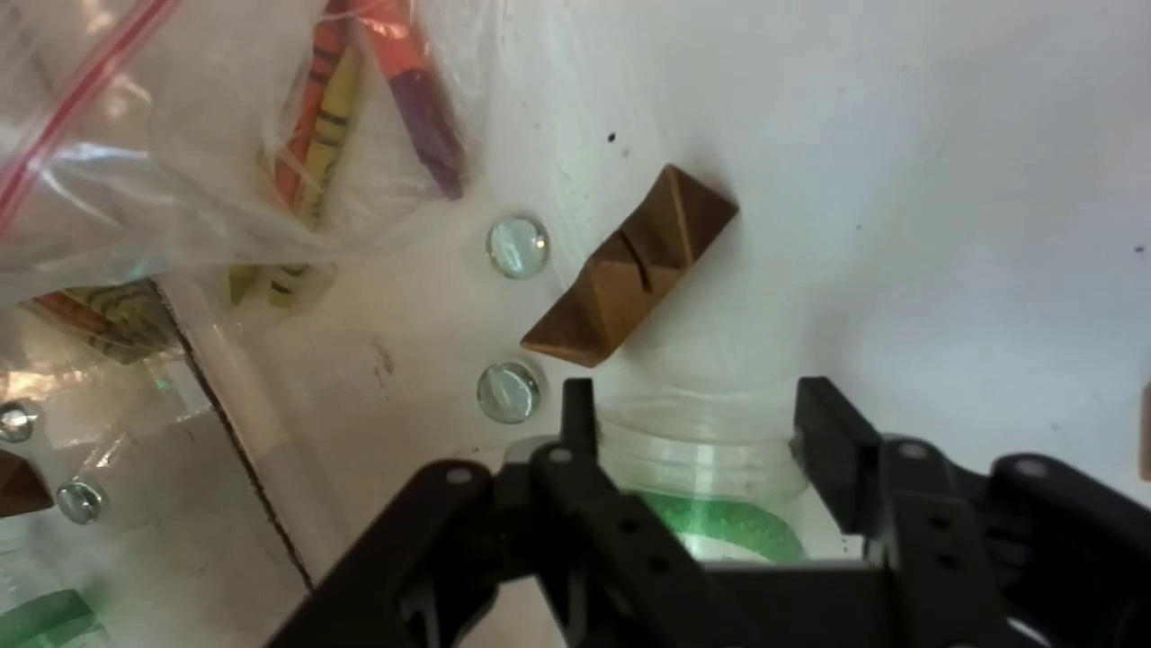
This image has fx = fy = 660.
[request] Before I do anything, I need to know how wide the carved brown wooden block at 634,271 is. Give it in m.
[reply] roughly 0.021 m
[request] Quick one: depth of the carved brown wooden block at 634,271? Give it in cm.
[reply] roughly 16.6 cm
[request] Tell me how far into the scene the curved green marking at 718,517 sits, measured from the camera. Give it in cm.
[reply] roughly 19.2 cm
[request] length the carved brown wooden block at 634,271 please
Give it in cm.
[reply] roughly 5.9 cm
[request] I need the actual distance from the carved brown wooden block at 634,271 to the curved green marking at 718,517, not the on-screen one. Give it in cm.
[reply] roughly 7.9 cm
